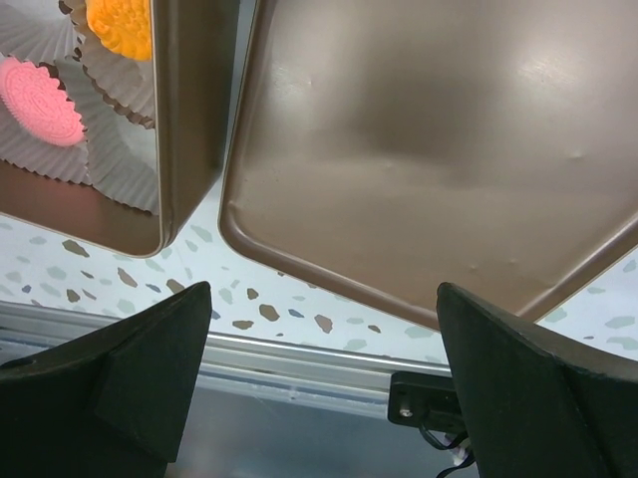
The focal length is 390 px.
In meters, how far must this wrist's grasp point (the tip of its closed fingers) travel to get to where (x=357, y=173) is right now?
0.070

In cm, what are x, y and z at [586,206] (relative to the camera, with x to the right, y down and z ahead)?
(11.9, -1.8, 17.8)

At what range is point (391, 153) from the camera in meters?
0.181

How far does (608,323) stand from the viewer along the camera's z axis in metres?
0.224

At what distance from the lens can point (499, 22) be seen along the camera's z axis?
0.454ft

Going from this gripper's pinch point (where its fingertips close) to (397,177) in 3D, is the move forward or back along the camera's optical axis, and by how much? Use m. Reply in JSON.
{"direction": "forward", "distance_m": 0.040}

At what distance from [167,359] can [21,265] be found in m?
0.287

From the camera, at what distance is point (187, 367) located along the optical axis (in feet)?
0.405

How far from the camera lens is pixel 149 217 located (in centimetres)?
19.5

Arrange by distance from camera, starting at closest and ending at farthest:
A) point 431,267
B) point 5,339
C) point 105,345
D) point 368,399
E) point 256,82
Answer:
1. point 105,345
2. point 256,82
3. point 431,267
4. point 368,399
5. point 5,339

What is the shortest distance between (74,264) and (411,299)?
0.822 ft

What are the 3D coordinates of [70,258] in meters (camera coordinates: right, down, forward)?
(-0.193, 0.010, 0.291)

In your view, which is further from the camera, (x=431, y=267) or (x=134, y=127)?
(x=431, y=267)

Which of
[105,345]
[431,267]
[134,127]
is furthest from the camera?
[431,267]

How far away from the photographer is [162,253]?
0.866ft

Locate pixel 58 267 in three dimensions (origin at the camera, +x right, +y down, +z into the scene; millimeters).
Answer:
(-209, 17, 302)

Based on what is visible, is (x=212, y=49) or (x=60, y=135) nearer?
(x=212, y=49)

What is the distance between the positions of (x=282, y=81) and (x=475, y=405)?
0.144 metres

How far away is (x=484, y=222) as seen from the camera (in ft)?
0.641

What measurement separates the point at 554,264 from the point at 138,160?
227mm

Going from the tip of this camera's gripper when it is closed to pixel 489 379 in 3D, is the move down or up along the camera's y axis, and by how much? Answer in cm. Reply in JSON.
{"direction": "down", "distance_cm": 1.7}

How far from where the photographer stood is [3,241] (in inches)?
11.56

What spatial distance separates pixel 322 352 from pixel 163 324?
0.211 m

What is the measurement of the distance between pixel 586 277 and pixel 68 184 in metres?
0.268

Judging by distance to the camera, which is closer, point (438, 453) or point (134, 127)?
point (134, 127)

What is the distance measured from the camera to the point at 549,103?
0.153 m

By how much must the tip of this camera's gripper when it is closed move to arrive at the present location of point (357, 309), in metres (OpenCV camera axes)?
(0.022, 0.025, 0.113)
